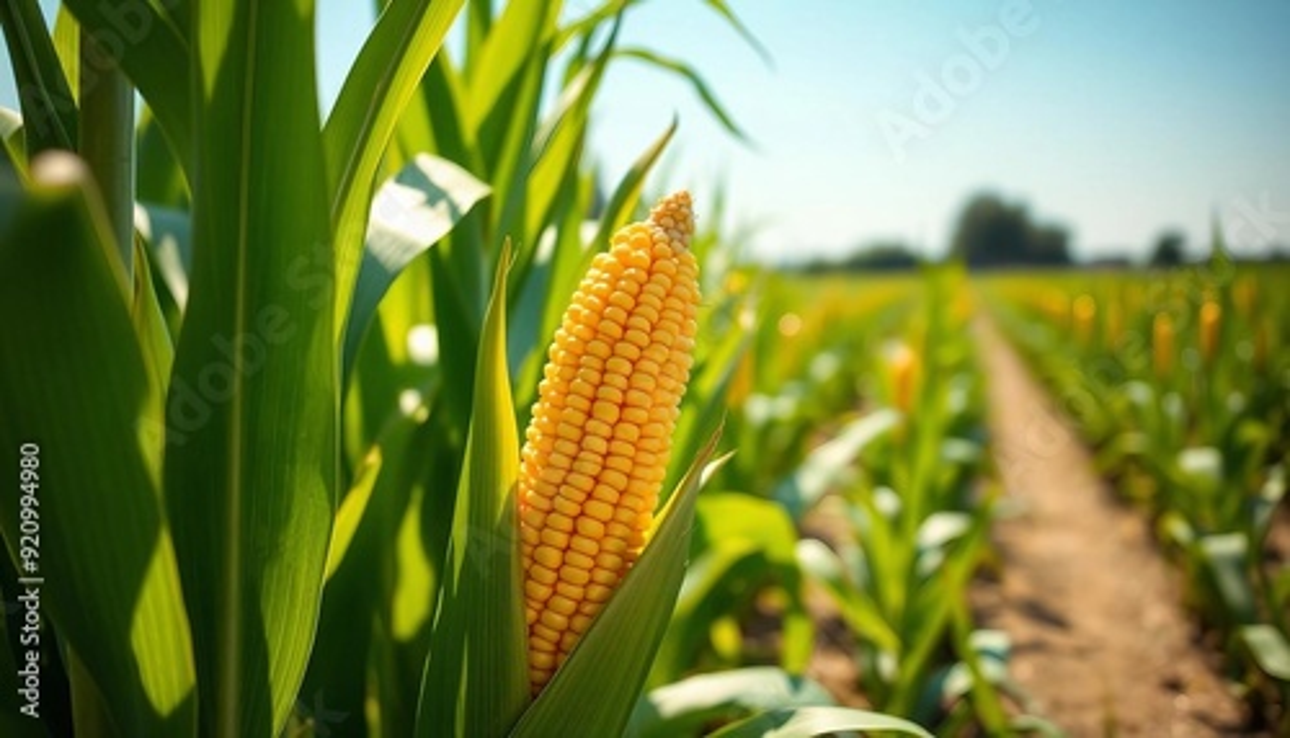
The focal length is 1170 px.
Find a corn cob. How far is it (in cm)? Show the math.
Pixel: (602, 429)
Edge pixels: (535, 692), (669, 197)
Size in the image = sqrt((669 - 535)^2 + (692 - 197)^2) = 513 px
Actual size ≈ 17.5 cm
Distance from the camera = focal length * actual size / size in the image = 1170 * 17.5 / 513 = 39.9 cm
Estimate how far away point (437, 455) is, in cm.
51.1
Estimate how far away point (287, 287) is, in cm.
35.5
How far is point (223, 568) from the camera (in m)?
0.371
